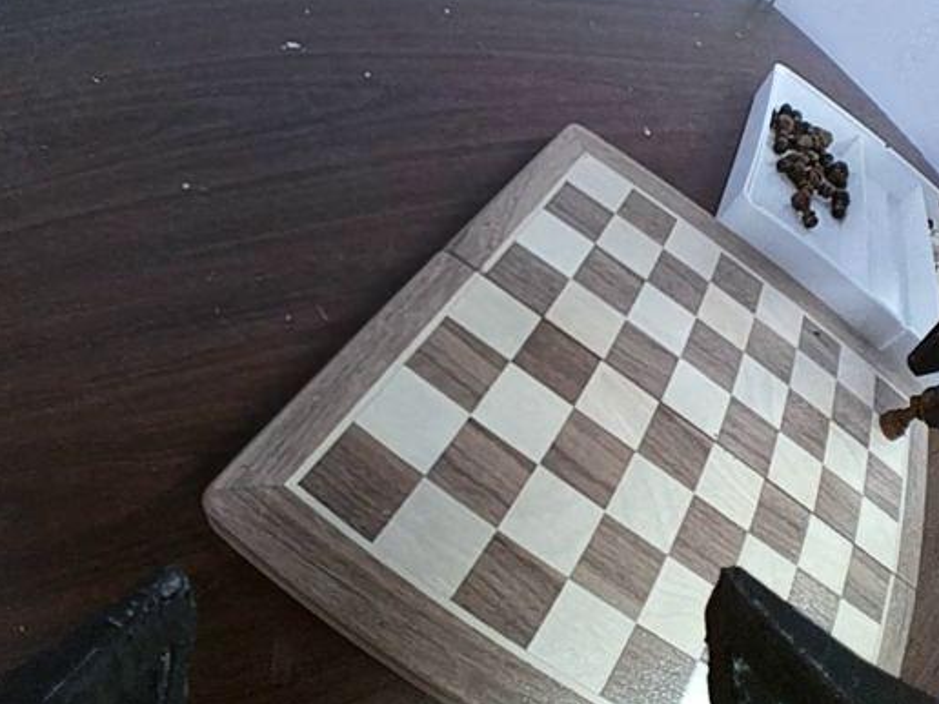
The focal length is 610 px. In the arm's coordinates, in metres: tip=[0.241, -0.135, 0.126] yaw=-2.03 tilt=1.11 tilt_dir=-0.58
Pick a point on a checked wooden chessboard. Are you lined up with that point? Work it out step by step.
Checked wooden chessboard: at (601, 410)
Going straight down, the gripper lands at: (375, 653)
Gap right in the image ≈ 0.083 m
Gap up in the image ≈ 0.094 m
Image right, in the arm's axes = (cos(yaw), sin(yaw)) = (cos(-2.03), sin(-2.03)) = (-0.443, -0.896)
Image up, in the arm's axes = (-sin(yaw), cos(yaw)) = (0.896, -0.443)
Move = gap right * image right + gap up * image up = 0.083 * (-0.443, -0.896) + 0.094 * (0.896, -0.443) = (0.047, -0.116) m
Target = tip + move = (0.241, -0.135) + (0.047, -0.116) = (0.288, -0.251) m
Length of the move = sqrt(0.047^2 + (-0.116)^2) = 0.125 m
Lined up (within 0.02 m)? 0.125 >= 0.02, so no
